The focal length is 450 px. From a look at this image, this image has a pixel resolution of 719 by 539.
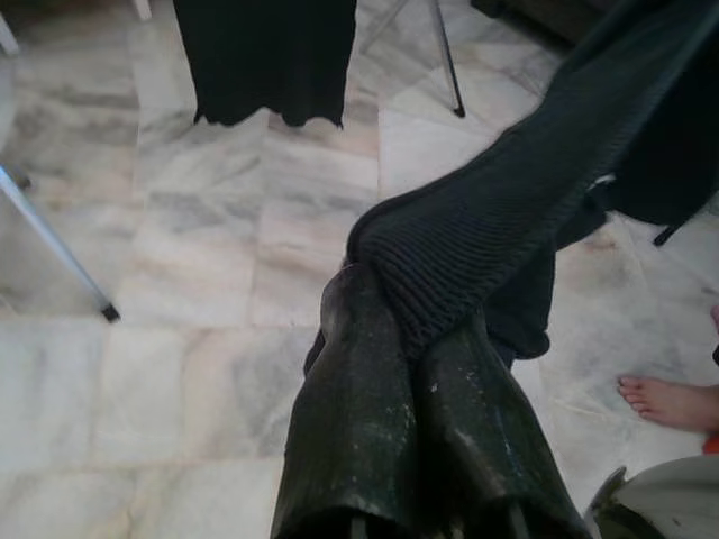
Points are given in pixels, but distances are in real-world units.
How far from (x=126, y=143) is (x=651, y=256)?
50.39 inches

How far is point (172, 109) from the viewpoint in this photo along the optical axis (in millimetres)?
1167

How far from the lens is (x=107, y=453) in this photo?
2.362 feet

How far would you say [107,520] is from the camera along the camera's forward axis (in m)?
0.675

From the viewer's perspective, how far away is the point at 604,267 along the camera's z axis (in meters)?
1.027

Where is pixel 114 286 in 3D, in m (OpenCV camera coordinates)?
(-0.476, 0.026, 0.868)

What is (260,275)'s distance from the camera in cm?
92.0

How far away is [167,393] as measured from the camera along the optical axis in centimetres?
78.0

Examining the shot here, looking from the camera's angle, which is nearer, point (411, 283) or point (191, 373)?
point (411, 283)

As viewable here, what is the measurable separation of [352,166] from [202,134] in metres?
0.384

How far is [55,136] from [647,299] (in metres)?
1.419

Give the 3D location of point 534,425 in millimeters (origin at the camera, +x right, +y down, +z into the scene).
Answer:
(23, 21, 61)

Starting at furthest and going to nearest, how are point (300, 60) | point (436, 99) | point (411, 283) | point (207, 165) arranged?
point (436, 99)
point (207, 165)
point (300, 60)
point (411, 283)

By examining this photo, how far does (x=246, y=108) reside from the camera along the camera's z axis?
3.370 ft

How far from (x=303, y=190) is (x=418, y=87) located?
54.7 centimetres

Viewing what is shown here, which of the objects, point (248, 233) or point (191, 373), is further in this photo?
point (248, 233)

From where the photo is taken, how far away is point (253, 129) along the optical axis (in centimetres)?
114.8

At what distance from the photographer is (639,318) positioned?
0.960 metres

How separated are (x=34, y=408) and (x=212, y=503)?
33.8 centimetres

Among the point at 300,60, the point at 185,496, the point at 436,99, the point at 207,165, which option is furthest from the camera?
the point at 436,99

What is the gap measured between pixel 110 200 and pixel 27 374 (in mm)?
394

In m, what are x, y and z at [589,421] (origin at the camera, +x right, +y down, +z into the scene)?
(0.425, 0.276, 0.839)

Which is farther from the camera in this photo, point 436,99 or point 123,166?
point 436,99
